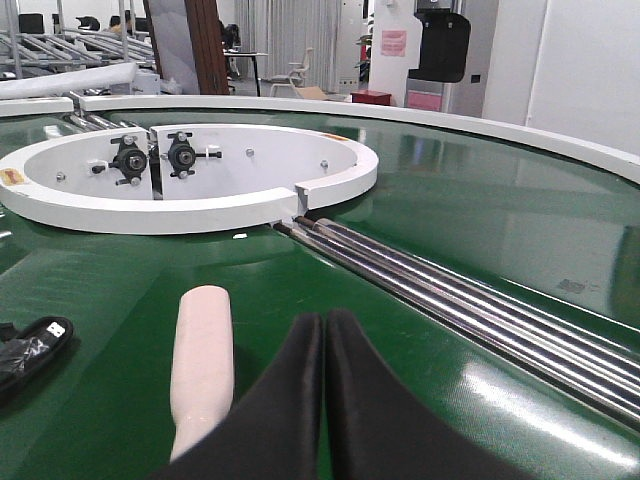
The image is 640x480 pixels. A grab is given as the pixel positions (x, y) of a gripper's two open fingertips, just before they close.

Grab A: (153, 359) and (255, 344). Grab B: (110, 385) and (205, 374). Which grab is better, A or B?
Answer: A

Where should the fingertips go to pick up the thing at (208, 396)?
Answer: [[157, 390], [251, 380]]

